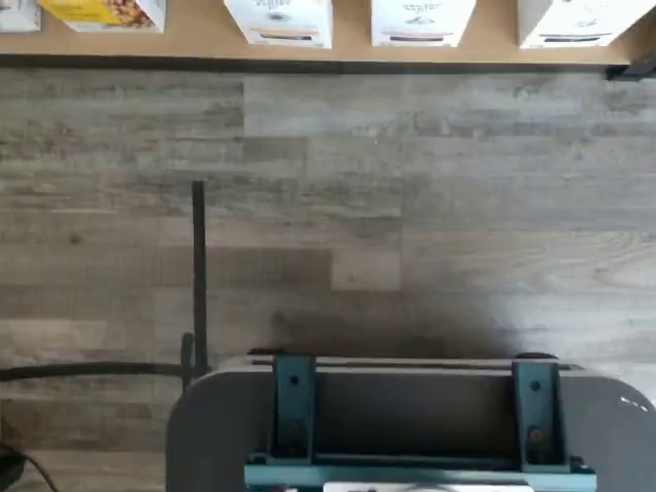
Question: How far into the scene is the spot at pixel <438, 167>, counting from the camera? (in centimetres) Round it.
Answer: about 95cm

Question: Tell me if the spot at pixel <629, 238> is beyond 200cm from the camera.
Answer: nope

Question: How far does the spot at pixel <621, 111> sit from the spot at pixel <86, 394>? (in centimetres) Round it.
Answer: about 93cm

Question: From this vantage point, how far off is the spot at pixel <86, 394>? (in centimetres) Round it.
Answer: about 99cm

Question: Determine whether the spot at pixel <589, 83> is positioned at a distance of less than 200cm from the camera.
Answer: yep

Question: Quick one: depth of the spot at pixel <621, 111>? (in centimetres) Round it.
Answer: about 93cm

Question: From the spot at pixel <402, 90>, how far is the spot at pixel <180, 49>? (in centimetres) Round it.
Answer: about 33cm

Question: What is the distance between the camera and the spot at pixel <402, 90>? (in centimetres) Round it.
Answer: about 95cm

